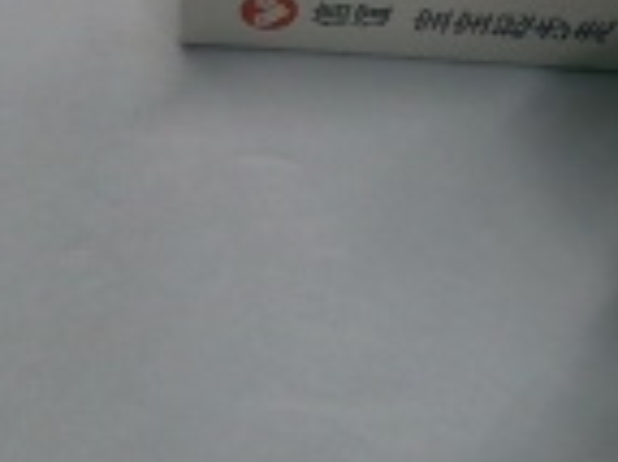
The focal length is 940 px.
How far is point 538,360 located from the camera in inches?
4.18

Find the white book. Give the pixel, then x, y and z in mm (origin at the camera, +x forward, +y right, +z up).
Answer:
[434,2], at (115, 14, 26)

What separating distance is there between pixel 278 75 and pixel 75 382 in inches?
1.85

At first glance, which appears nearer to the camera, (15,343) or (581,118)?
(15,343)

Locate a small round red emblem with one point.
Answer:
[265, 10]

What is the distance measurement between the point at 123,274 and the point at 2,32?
1.48 inches

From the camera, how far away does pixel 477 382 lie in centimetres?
10.4

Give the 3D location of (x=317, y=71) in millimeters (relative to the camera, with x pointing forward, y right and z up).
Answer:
(121, 1, 20)

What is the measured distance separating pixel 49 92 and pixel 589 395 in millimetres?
72

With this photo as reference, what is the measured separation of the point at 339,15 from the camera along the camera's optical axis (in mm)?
116

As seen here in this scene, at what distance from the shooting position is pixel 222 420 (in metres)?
0.097

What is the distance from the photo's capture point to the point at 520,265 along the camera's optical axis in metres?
0.112

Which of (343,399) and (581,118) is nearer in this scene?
(343,399)

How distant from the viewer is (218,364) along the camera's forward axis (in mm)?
100

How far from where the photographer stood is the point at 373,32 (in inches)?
4.68

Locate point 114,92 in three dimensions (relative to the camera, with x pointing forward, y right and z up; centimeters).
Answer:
(11.6, -2.4, 1.7)

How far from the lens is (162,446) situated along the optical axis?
9.5cm

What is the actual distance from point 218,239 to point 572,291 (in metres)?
0.041
